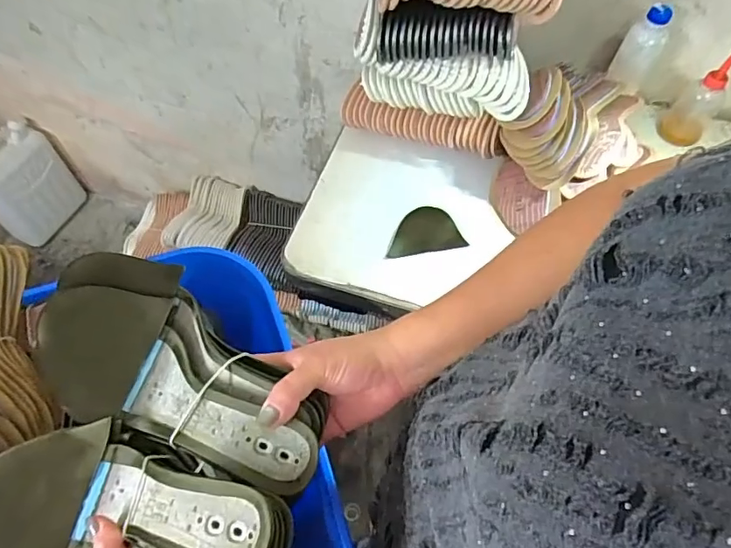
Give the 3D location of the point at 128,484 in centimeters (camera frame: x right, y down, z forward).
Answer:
(-18.1, 16.1, 37.5)

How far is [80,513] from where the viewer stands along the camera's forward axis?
371mm

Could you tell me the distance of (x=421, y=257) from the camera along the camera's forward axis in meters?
0.74

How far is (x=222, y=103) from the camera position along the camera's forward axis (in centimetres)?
123.2

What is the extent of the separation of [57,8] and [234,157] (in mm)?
514

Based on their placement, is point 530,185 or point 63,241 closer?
point 530,185

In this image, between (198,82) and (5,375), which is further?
(198,82)

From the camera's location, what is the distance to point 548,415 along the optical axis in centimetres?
19.6

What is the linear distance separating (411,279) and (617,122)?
39.0 cm

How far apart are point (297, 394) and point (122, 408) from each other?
0.498 feet

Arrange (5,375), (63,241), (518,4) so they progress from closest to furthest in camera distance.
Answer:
1. (5,375)
2. (518,4)
3. (63,241)

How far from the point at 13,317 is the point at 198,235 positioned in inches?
31.28

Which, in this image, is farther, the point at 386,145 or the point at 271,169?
the point at 271,169

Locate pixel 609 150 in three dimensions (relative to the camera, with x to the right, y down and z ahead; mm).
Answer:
(350, -177, 743)

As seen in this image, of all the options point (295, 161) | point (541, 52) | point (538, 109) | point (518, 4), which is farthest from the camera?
point (295, 161)

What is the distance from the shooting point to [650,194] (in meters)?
0.24

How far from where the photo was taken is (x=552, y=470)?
0.570 ft

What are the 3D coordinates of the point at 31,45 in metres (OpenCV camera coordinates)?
(-0.858, -0.585, 1.263)

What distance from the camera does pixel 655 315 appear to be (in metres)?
0.21

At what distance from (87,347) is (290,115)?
92.6cm

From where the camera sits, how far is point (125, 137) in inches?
59.35

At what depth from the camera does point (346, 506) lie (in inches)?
49.94

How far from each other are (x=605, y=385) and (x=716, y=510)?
0.06m
